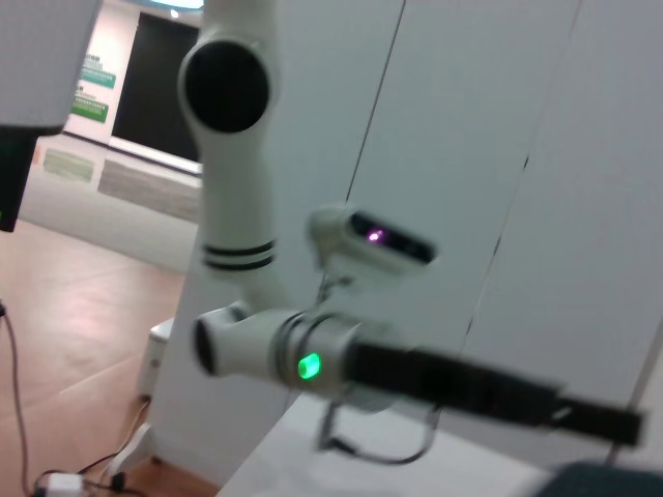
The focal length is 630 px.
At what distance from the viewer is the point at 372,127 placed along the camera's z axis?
4.056ft

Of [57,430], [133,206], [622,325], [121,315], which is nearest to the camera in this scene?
[622,325]

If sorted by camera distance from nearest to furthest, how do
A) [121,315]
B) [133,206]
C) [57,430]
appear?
1. [57,430]
2. [121,315]
3. [133,206]

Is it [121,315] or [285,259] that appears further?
[121,315]

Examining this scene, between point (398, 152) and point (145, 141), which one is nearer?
point (398, 152)

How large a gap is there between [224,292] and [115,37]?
9.735 feet

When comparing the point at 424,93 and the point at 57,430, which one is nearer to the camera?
the point at 424,93

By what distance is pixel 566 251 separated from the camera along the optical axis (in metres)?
1.161

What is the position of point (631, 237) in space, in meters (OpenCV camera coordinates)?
(0.523, -0.024, 1.132)

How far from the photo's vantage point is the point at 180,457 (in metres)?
1.504

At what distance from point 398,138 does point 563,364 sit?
20.82 inches

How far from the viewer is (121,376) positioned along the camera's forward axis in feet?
6.611

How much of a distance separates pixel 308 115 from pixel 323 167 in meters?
0.108

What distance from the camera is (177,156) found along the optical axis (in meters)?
3.790

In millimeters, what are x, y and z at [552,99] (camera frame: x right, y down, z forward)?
(391, -277, 1154)

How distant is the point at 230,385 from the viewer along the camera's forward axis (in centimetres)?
145.3

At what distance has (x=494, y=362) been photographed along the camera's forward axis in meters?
1.206

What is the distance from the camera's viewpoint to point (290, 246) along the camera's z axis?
1288 millimetres

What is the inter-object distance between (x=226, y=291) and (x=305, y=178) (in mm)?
330

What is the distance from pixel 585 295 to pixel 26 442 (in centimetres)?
133.9

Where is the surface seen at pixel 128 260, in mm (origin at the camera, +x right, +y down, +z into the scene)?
(-1097, 48, 3299)

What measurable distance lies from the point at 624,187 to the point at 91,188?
10.365 feet

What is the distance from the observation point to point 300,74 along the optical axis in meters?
1.256
